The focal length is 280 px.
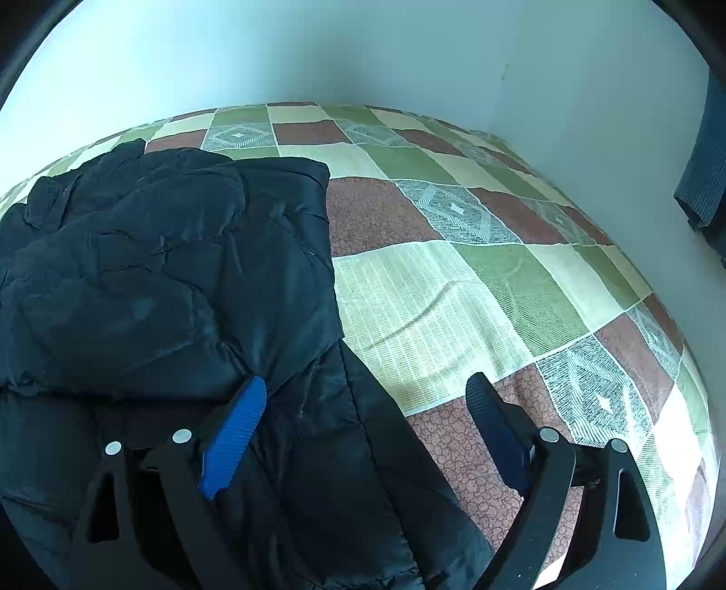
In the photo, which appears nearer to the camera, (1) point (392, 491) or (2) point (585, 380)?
(1) point (392, 491)

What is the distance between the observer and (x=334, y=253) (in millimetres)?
167

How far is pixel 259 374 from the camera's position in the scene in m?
0.098

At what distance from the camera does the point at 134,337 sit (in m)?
0.088

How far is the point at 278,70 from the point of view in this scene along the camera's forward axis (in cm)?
39.5

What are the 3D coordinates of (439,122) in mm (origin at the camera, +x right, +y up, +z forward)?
(172, 433, 552)

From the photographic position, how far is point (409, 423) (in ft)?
0.339

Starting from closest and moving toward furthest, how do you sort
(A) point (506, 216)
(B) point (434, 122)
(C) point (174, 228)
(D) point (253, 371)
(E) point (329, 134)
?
(D) point (253, 371), (C) point (174, 228), (A) point (506, 216), (E) point (329, 134), (B) point (434, 122)

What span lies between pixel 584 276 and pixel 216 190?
0.334m

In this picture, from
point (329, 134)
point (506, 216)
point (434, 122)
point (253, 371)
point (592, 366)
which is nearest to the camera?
point (253, 371)

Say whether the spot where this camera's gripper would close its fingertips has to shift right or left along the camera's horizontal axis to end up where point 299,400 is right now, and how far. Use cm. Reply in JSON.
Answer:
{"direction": "left", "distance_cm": 2.6}

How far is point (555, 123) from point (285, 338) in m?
0.719

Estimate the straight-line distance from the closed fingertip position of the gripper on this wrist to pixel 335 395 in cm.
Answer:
2.9

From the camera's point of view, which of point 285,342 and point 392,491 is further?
point 285,342

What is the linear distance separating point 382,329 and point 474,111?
0.740 metres

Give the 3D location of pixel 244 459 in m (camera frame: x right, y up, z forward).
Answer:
(-0.043, -0.054, 0.081)

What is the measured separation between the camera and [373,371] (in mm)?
120

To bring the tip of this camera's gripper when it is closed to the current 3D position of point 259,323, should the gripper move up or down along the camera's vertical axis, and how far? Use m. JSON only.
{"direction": "up", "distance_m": 0.029}

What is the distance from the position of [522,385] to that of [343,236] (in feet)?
0.464

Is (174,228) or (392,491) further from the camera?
(174,228)

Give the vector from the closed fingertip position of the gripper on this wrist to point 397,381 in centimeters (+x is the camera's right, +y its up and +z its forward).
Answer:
(1.2, 0.3, -1.0)

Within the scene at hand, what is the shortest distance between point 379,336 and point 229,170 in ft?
0.485

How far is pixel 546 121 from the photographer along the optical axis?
0.459 metres

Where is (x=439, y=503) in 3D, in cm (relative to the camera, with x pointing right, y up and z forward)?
(2.5, -6.9, 7.7)

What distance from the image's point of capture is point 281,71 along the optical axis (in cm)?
40.0

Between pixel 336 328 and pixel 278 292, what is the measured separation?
1.14 inches

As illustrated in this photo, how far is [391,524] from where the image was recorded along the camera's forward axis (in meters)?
0.072
